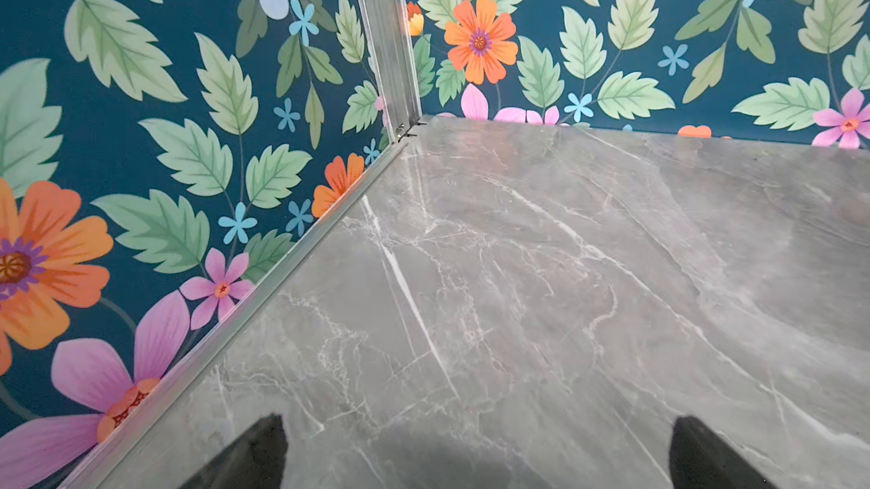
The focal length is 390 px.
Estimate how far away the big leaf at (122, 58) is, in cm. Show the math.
Physical size ≈ 4.2 cm
Opposite edges: (101, 82), (148, 30)
Size in the image = sqrt((148 - 101)^2 + (82 - 30)^2) = 70 px
Distance from the camera = focal length * physical size / size in the image = 390 * 4.2 / 70 = 23.4 cm
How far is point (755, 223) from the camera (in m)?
0.289
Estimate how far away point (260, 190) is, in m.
0.348
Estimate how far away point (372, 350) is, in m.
0.231
